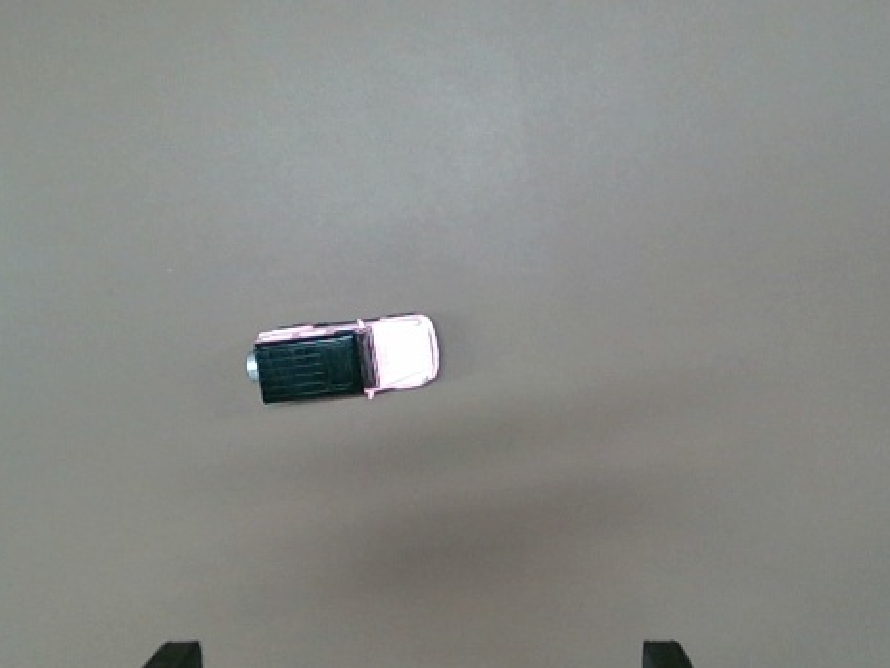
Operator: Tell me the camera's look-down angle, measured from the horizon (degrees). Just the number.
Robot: 83
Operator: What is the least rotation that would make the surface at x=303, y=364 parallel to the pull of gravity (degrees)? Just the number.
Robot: 89
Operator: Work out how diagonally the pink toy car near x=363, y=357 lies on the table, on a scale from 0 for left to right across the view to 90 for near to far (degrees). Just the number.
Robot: 5
